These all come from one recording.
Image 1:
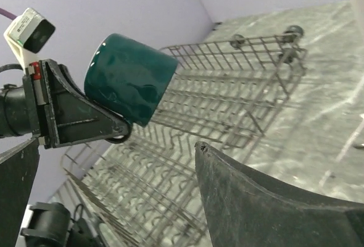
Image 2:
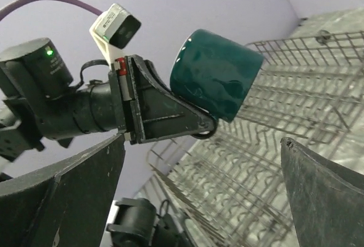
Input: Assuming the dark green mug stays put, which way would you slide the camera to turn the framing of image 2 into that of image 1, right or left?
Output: right
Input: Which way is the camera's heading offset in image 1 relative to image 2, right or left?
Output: right
